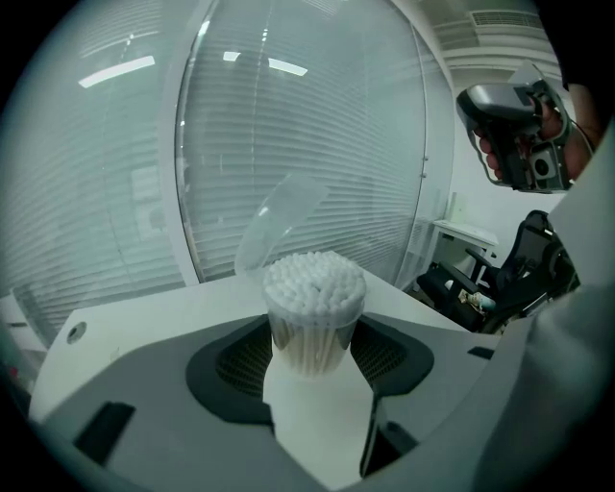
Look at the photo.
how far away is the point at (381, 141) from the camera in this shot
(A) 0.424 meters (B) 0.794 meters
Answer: A
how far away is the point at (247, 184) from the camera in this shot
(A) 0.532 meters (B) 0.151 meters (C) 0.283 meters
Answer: C
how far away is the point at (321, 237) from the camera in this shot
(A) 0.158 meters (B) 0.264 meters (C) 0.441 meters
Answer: C
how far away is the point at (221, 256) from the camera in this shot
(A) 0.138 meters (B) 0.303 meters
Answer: B
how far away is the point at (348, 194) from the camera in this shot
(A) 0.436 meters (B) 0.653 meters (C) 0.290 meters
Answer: A
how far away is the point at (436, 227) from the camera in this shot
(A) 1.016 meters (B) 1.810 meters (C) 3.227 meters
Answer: A
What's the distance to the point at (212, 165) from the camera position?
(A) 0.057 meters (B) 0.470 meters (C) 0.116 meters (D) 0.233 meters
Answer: D
